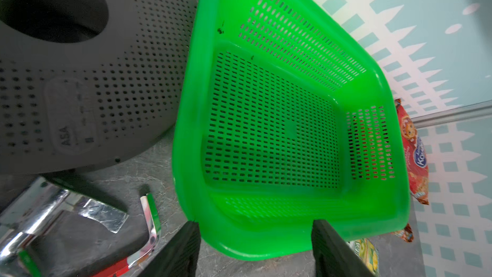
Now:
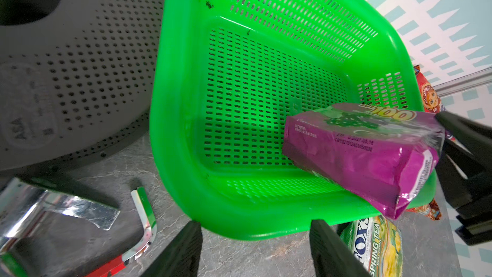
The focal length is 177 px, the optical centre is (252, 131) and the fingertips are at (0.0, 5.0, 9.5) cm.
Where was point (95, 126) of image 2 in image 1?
[127, 137]
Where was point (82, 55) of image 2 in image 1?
[122, 73]
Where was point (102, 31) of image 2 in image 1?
[140, 53]
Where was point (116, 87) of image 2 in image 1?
[148, 104]
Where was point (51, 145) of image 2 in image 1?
[89, 152]
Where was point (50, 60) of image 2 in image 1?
[96, 77]
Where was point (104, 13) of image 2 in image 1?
[143, 37]
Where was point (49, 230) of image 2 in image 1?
[59, 229]
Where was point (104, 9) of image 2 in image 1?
[143, 34]
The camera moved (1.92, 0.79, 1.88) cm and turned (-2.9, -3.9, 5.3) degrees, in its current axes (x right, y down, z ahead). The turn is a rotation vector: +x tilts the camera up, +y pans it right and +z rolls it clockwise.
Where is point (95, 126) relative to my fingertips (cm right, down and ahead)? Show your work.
Same point in image 1: (127, 137)
Lens distortion: small
Corrected for the turn = (127, 137) rotated by (2.9, 3.9, -5.3) degrees = (145, 138)
Parallax in x = 145 - 95 = 50 px
Pixels from centre = 145 - 252 = -107 px
Depth = (focal length * move right - pixels from centre * move ahead) / parallax = (177 * 1.92 - (-107) * 1.88) / 50 = (339.84 - (-201.16)) / 50 = 541 / 50 = 10.8 cm
Right of the camera = (x - centre x) * depth / focal length = (95 - 252) * 10.8 / 177 = -9.6 cm
Down from the camera = (y - centre y) * depth / focal length = (126 - 131) * 10.8 / 177 = -0.3 cm
Offset = (right, down, depth) - fingertips = (-9.6, -0.3, 10.8) - (0.0, 5.0, 9.5) = (-9.6, -5.3, 1.3) cm
Between the fingers? no
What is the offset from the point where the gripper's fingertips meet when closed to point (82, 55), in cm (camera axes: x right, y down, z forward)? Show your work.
Same point in image 1: (122, 73)
Lens distortion: small
Corrected for the turn = (122, 73) rotated by (2.9, 3.9, -5.3) degrees = (133, 77)
Parallax in x = 133 - 82 = 51 px
Pixels from centre = 133 - 252 = -119 px
Depth = (focal length * move right - pixels from centre * move ahead) / parallax = (177 * 1.92 - (-119) * 1.88) / 51 = (339.84 - (-223.72)) / 51 = 563.56 / 51 = 11.1 cm
Right of the camera ≈ -10.7 cm
Down from the camera ≈ -4.5 cm
Offset = (right, down, depth) - fingertips = (-10.7, -4.5, 11.1) - (0.0, 5.0, 9.5) = (-10.7, -9.5, 1.6) cm
Between the fingers? no
